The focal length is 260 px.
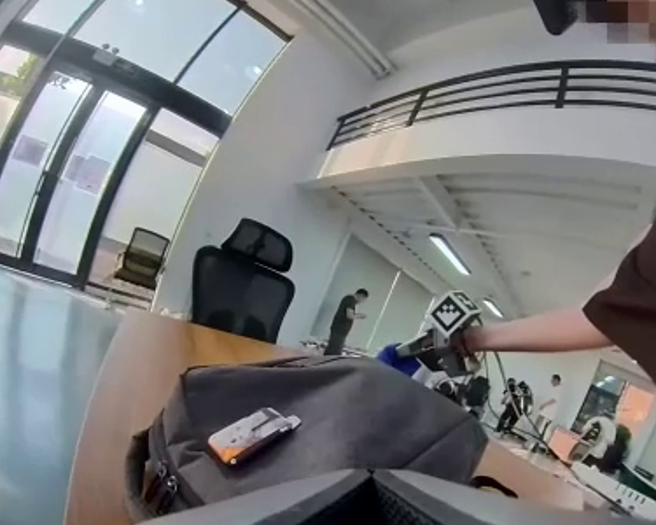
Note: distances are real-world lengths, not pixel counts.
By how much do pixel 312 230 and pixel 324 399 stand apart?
13.219ft

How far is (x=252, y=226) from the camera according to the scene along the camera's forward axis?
4.117 feet

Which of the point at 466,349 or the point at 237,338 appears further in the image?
the point at 237,338

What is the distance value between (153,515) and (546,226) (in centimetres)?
328.6

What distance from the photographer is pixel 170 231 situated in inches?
136.42

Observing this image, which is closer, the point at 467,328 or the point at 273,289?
the point at 467,328

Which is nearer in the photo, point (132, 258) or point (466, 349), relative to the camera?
point (466, 349)

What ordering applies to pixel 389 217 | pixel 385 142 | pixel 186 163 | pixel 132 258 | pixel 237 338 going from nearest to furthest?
1. pixel 237 338
2. pixel 385 142
3. pixel 132 258
4. pixel 186 163
5. pixel 389 217

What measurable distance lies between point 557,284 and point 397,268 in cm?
287.0

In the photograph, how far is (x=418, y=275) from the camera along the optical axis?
547.4cm

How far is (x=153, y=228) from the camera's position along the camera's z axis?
3.339 metres

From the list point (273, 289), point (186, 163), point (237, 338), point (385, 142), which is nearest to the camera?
point (237, 338)

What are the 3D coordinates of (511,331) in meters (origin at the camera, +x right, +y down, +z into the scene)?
(0.322, 0.107, 0.385)

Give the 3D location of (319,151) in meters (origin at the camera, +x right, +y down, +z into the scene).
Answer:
(-0.155, -1.716, 4.164)

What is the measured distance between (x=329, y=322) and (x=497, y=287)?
119.49 inches

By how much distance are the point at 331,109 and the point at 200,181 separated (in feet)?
7.425

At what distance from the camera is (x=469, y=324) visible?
0.451m

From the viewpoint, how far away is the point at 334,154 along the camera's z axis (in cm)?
350.3

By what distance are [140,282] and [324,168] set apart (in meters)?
2.713

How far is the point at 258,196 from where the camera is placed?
12.425 feet

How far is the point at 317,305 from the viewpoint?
4.354 meters

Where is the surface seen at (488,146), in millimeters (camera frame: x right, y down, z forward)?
(1127, -920, 1750)

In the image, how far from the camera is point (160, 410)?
29.5 centimetres
